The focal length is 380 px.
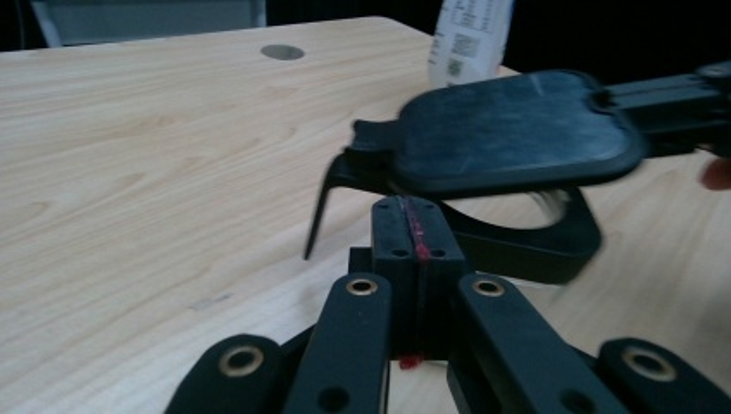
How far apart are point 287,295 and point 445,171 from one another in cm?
10.8

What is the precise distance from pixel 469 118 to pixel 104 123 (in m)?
0.271

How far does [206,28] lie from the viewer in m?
1.510

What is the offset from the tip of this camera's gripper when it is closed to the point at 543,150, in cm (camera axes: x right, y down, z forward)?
(4.6, -2.5, 0.4)

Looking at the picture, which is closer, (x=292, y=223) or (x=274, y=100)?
(x=292, y=223)

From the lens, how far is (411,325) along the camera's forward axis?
76 millimetres

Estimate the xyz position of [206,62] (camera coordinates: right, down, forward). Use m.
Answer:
(-0.163, -0.147, 0.379)

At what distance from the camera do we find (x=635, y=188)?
1.013ft

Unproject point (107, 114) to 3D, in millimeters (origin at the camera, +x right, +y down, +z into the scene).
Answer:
(-198, -71, 284)

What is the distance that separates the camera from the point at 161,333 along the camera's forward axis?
0.532 ft

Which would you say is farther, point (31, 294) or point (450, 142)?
point (31, 294)

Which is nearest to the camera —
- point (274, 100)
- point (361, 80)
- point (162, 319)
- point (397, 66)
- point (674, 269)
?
point (162, 319)

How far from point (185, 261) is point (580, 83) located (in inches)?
7.69

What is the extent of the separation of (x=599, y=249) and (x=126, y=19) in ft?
5.549

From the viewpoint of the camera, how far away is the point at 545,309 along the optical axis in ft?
0.658

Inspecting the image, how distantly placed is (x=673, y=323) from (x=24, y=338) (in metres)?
0.314

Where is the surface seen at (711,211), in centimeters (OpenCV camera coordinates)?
(27.7, 0.3, 29.9)

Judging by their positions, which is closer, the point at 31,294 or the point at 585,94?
the point at 585,94

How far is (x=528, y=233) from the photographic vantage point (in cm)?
11.8

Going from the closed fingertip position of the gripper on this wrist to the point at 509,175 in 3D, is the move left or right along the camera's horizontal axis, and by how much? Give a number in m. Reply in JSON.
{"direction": "right", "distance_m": 0.035}

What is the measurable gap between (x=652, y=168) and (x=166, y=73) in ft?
1.507

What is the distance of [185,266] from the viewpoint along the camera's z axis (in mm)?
190

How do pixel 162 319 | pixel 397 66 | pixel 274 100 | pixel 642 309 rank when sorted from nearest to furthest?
pixel 162 319, pixel 642 309, pixel 274 100, pixel 397 66

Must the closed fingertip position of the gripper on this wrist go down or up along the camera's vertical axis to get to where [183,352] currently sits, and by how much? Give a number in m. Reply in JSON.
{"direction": "down", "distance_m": 0.054}

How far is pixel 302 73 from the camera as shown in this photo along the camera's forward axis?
39.4 centimetres

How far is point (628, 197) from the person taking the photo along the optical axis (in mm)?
297

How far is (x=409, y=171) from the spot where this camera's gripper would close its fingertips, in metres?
0.020
